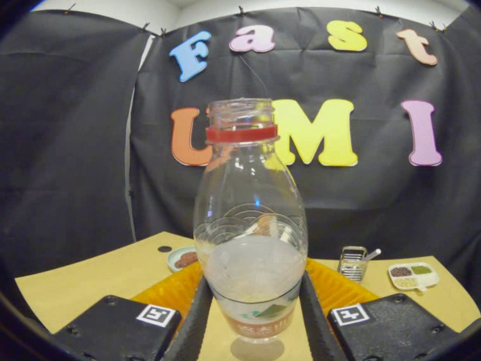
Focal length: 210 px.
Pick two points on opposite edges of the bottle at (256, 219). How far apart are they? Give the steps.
True size ~ 5.5 cm
Edge pixels: (194, 226), (304, 215)
Apparent size = sqrt((304 - 194)**2 + (226 - 215)**2) = 111 px
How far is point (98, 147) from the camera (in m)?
0.861
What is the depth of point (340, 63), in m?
0.696
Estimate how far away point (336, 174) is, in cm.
69.9
